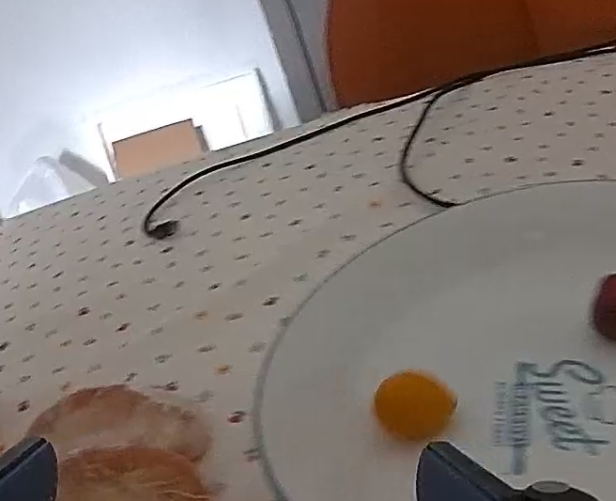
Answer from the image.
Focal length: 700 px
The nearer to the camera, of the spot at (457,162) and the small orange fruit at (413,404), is the small orange fruit at (413,404).
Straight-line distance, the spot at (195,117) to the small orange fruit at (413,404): 169.9 cm.
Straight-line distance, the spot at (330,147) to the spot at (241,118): 134.5 cm.
